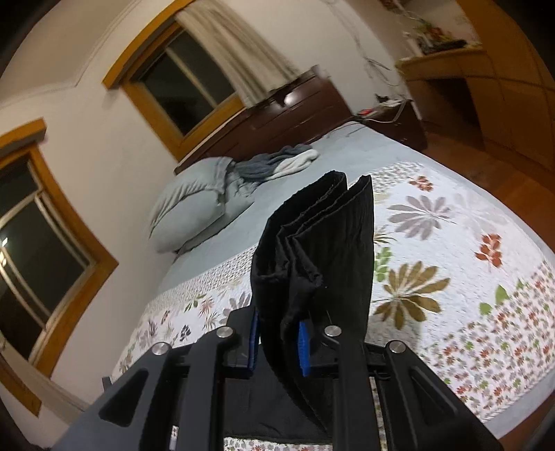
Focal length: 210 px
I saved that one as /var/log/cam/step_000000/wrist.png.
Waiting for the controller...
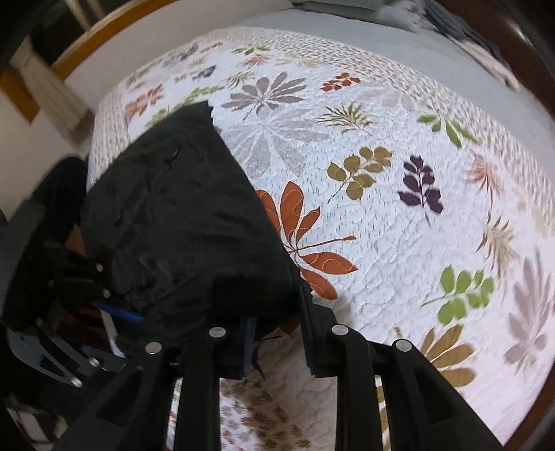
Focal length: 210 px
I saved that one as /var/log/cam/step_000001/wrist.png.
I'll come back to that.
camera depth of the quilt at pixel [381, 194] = 0.21 metres.
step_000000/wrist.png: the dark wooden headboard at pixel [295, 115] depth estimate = 1.64 metres.
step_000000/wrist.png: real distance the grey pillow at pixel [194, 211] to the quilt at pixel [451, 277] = 1.31 metres.
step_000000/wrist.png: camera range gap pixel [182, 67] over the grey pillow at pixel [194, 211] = 0.30 metres.
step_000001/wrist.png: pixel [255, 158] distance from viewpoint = 0.27 metres.
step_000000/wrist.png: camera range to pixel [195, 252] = 1.36 metres.
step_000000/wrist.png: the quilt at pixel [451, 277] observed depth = 0.27 metres.
